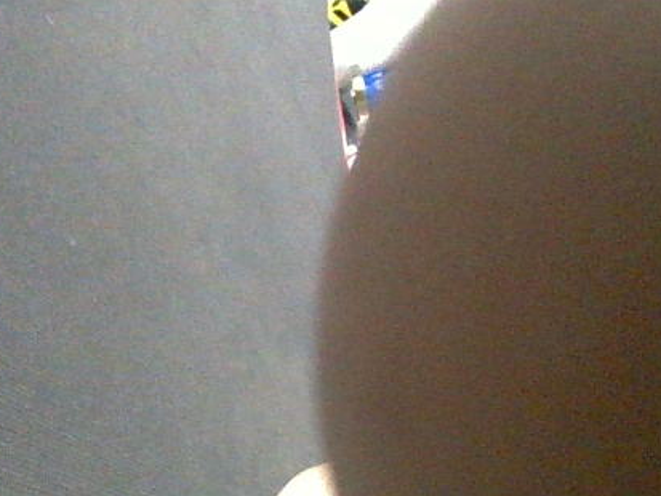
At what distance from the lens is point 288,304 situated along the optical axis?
56.6 centimetres

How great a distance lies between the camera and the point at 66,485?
26.9 cm

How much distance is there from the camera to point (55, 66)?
0.39m

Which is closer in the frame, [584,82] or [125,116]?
[584,82]

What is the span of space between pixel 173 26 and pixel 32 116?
0.25m

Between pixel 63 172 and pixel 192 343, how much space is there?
122mm

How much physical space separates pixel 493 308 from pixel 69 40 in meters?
0.42

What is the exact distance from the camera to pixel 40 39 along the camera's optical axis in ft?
1.27

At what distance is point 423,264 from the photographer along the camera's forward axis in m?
0.05

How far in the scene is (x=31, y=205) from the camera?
0.32 metres

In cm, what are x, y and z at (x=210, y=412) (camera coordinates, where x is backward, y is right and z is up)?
(-38.7, -7.2, -9.9)

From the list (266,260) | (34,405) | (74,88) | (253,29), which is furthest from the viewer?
(253,29)

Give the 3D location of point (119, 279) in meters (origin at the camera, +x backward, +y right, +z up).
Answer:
(-0.360, -0.115, -0.018)

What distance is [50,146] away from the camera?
356mm

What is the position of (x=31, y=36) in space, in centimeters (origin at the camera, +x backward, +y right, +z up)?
(-38.0, -16.5, 11.7)

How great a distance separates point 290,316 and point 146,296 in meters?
0.20

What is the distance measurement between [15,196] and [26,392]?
9.3 centimetres

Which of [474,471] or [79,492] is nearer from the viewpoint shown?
[474,471]

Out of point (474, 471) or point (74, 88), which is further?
point (74, 88)

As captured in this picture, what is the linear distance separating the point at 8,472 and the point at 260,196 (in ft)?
1.27

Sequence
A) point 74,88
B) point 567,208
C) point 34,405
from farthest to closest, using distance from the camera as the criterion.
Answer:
point 74,88
point 34,405
point 567,208

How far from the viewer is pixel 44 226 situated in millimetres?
317

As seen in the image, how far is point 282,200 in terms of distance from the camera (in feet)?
2.16
